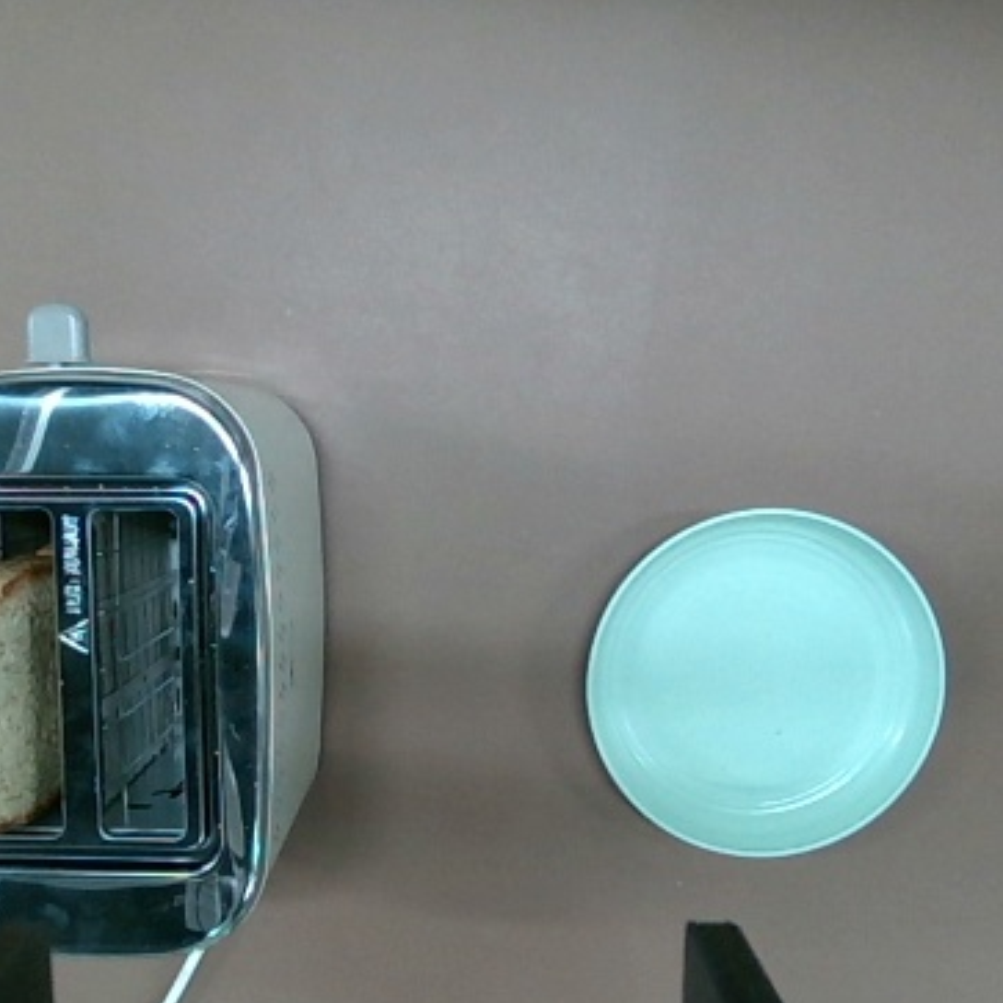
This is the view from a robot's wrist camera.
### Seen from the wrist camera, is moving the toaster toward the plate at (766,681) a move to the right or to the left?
Right

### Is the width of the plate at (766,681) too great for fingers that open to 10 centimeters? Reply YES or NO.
YES

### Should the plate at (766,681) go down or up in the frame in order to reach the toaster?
Up

